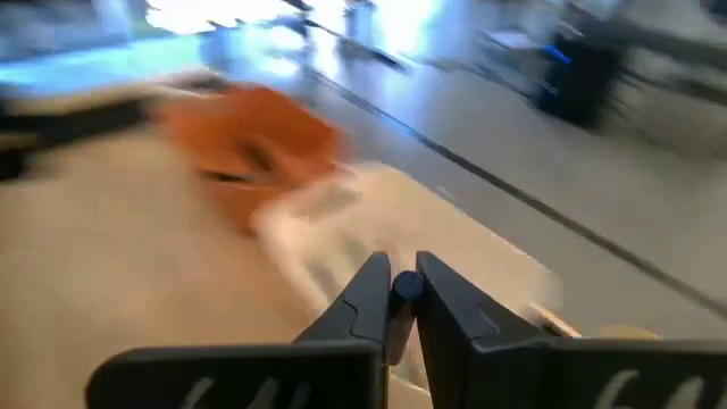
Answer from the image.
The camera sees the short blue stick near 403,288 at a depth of 90 mm.
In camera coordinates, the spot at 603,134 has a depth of 2414 mm.
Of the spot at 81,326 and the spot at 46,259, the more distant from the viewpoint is the spot at 46,259.
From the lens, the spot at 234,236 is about 390 mm away.
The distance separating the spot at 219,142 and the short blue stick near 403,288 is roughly 466 mm.
